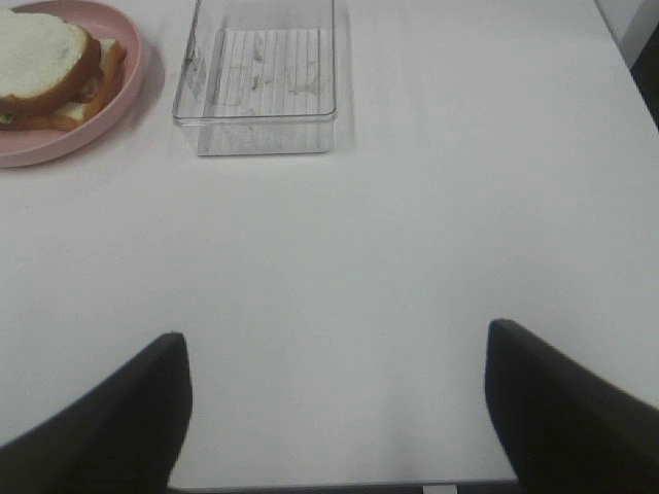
Prompt: Please give the horizontal and the vertical move that line up the jaws with the bread slice at <88, 102>. Give it in inches.
Response: Left: 8.1 inches, up: 0.5 inches

Prompt: In the wrist-mounted camera's picture, how far above or below the tool's aim does the sandwich appear in inches?
Response: Up: 1.6 inches

Prompt: how far are the fingertips from the plate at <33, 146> in inches?
Response: Roughly 17.2 inches

Prompt: Is the gripper going to be short of the sandwich even after moving 6 inches in the direction it points?
Response: Yep

Prompt: Tell me how much farther the gripper must advance to line up with the bread slice at <88, 102>. Give it in inches.
Response: Roughly 14.6 inches

